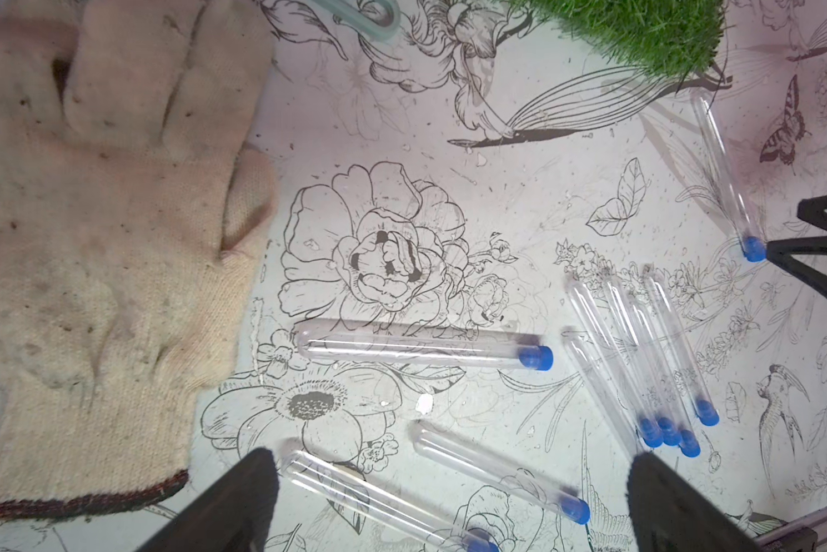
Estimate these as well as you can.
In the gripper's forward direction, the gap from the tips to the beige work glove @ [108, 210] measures 3.1 in.
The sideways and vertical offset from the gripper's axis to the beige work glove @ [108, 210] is 5.4 in to the left and 1.5 in up.
